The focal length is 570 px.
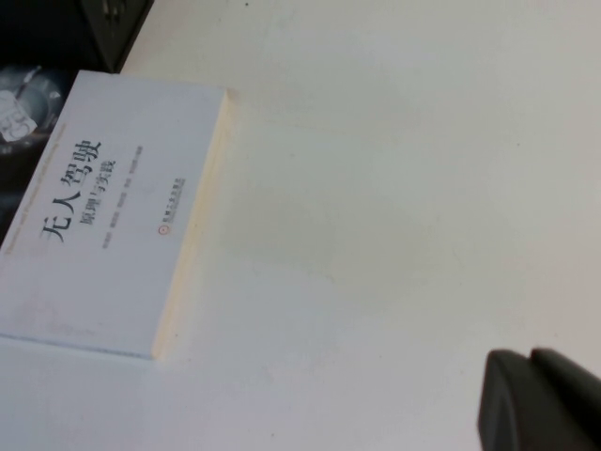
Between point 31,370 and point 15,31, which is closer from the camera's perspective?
point 31,370

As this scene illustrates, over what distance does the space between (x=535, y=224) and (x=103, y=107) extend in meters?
0.290

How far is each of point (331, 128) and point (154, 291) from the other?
0.526 feet

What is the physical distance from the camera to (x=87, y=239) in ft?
1.116

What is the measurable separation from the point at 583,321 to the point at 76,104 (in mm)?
345

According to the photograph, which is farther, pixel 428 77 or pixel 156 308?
pixel 428 77

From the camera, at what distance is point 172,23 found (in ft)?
1.415

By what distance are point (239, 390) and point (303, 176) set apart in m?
0.141

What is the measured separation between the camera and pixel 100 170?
1.190 feet

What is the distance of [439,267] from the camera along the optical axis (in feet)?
1.112

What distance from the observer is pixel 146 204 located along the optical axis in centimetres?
35.1

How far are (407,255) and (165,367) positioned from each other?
153mm

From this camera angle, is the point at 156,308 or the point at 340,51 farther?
the point at 340,51

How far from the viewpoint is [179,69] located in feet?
1.344

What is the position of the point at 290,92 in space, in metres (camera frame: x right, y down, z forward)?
(-0.006, -0.102, 0.401)

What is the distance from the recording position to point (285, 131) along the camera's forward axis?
0.385 m

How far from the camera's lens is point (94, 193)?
0.355 m

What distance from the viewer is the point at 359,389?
30.5cm

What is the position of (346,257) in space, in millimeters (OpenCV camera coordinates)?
(29, 12, 341)

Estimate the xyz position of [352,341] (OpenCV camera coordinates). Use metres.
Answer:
(0.030, 0.058, 0.317)

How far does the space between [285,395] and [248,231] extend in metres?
0.102
